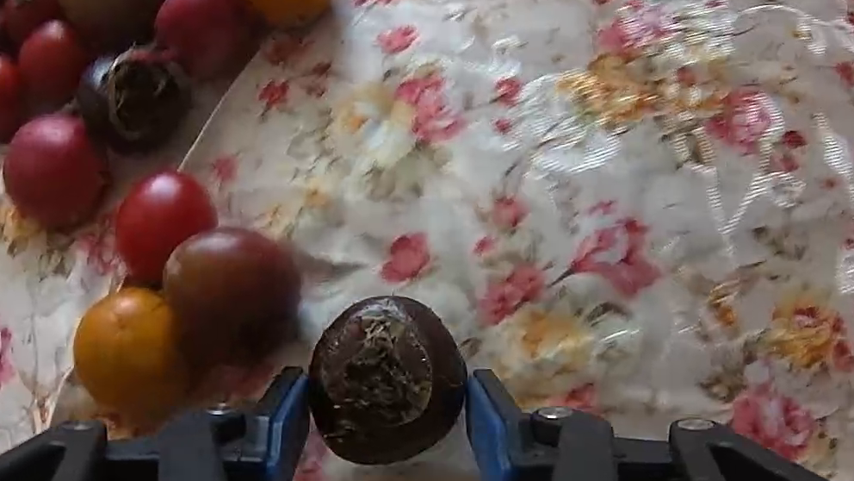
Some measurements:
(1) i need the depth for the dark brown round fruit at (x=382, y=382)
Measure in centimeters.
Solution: 12.7 cm from the camera.
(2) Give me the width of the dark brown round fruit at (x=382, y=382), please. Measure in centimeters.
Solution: Approximately 3.3 cm.
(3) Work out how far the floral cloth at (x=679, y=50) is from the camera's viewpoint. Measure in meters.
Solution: The depth is 0.199 m.
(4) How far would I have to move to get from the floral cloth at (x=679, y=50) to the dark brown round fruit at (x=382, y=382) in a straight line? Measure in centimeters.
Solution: About 15.3 cm apart.
